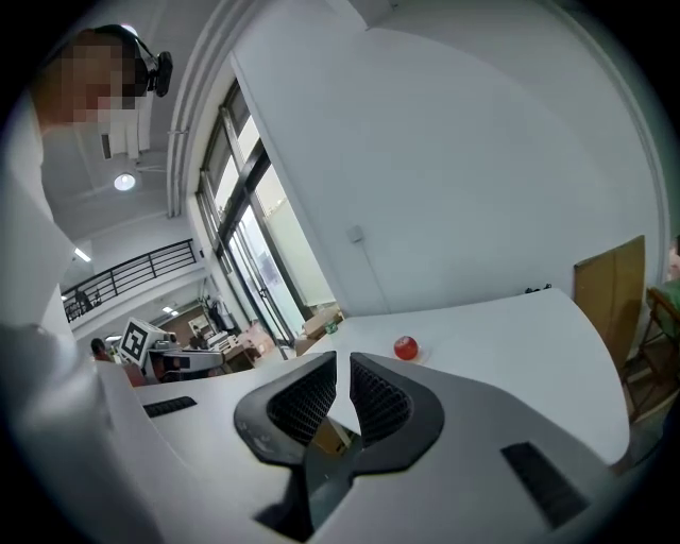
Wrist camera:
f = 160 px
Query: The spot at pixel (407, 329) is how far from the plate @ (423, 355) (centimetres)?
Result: 17.3 cm.
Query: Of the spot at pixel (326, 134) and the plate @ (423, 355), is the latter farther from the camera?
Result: No.
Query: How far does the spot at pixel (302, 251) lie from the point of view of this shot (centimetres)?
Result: 161.4 cm.
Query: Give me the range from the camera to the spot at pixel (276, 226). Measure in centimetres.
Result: 174.5 cm.
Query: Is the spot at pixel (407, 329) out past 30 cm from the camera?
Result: Yes.
